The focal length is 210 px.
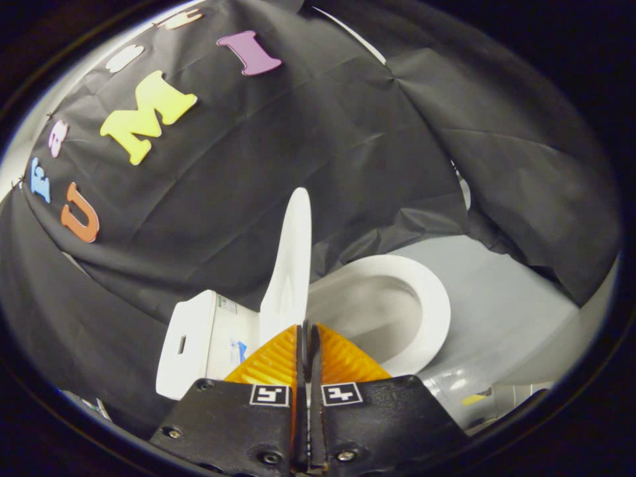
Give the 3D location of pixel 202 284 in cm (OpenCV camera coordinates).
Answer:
(-67.2, 30.8, 109.0)

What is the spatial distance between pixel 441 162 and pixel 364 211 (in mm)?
478

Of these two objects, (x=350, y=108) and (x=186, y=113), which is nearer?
(x=186, y=113)

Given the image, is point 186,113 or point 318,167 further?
point 318,167

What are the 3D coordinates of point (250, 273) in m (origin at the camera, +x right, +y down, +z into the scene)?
(-0.371, 0.221, 1.129)

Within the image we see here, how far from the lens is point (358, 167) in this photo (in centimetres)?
89.6

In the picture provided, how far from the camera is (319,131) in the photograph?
0.759 m

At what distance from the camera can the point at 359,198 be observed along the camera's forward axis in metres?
0.998

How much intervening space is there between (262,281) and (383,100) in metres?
1.208

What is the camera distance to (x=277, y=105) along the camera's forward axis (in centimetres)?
64.2

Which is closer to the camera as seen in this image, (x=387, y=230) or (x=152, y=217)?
(x=152, y=217)

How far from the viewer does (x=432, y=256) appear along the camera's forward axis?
0.836 m

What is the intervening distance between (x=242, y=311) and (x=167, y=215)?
0.632 metres

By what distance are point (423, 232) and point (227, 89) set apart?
1.127 m

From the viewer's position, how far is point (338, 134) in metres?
0.784

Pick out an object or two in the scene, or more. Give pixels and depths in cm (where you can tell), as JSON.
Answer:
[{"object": "grey floor", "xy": [507, 298]}, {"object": "white toilet lid", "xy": [289, 258]}, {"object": "white tank", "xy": [195, 344], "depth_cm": 35.5}, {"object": "bowl", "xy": [374, 308]}, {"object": "white seat ring", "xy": [430, 311]}]

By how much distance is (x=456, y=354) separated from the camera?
44.6 cm

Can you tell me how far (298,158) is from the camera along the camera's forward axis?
0.817m
